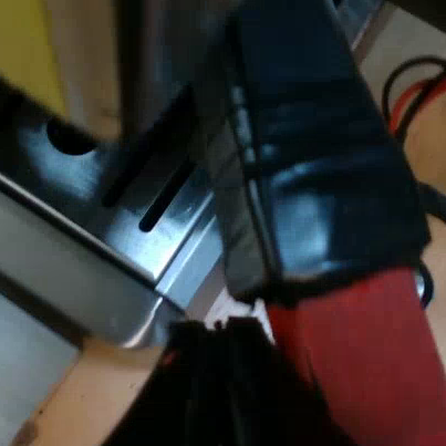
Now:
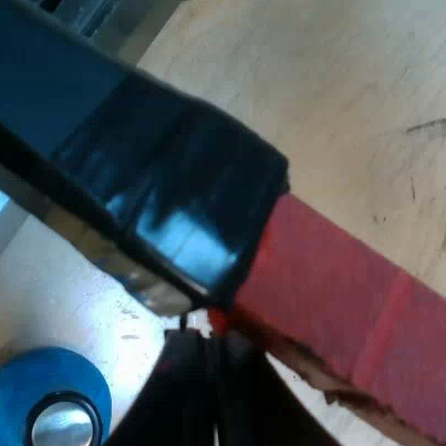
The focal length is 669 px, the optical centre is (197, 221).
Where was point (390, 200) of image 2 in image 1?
out of view
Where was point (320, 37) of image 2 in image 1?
out of view
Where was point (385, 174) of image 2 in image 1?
out of view
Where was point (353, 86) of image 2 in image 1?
out of view
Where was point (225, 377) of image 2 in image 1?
on the gripper
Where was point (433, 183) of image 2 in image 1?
out of view
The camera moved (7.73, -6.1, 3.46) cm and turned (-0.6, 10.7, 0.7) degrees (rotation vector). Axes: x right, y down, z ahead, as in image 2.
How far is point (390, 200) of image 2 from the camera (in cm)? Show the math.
In image 1: out of view, so can't triangulate
Depth by eye ≈ 34.6 cm
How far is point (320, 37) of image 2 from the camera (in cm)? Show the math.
In image 1: out of view, so can't triangulate
Depth by eye ≈ 35.5 cm
